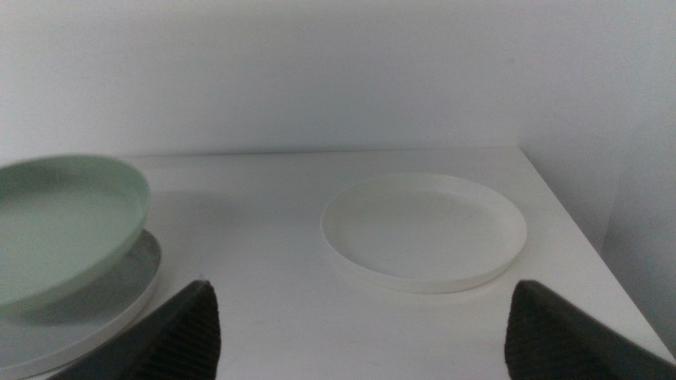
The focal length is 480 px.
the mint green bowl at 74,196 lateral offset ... left 25 cm
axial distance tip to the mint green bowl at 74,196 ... 30 cm
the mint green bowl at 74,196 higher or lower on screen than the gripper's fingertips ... higher
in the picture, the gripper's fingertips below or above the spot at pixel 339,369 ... above
